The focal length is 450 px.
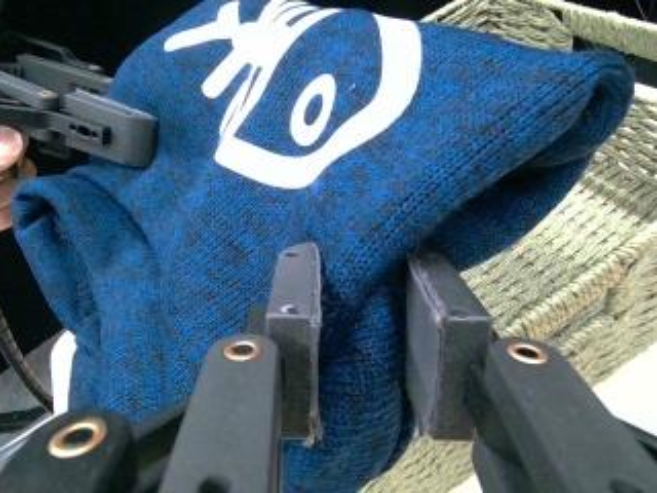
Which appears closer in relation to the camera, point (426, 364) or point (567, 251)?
point (426, 364)

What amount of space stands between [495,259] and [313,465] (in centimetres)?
28.0

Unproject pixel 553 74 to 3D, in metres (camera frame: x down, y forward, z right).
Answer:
(-0.029, 0.077, 0.038)

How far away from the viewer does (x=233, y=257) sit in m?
0.121

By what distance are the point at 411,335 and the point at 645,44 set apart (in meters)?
0.305

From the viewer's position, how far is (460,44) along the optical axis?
0.095 meters

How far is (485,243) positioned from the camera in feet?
0.336

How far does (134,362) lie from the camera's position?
0.428 feet

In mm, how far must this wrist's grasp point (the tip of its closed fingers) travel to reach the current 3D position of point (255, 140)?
57

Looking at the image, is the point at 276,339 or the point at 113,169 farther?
the point at 113,169

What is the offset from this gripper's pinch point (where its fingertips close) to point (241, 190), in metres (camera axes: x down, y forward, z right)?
(-0.023, 0.021, -0.031)

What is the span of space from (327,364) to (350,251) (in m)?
0.024

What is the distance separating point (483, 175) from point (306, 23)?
9.7cm

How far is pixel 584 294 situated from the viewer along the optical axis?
0.183m

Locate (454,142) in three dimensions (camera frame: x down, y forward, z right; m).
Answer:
(-0.019, 0.082, 0.023)

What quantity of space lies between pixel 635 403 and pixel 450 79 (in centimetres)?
25.4

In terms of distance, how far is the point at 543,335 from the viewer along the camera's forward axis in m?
0.185

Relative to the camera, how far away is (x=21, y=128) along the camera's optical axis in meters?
0.189

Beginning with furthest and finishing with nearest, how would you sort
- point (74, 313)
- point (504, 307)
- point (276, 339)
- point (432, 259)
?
point (504, 307) → point (74, 313) → point (432, 259) → point (276, 339)

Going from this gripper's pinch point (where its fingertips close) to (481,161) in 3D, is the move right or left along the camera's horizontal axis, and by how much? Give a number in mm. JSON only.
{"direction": "right", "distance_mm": 22}

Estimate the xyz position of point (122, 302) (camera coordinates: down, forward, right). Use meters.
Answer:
(0.021, 0.164, -0.077)

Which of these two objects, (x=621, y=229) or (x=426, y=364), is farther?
(x=621, y=229)

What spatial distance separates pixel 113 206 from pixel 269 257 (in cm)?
11.8

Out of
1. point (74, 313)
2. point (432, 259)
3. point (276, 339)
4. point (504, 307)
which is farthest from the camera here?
point (504, 307)

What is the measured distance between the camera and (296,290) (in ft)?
0.250

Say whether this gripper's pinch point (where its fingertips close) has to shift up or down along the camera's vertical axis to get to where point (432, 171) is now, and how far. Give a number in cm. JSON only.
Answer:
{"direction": "up", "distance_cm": 2.0}

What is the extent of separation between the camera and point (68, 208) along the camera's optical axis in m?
0.184
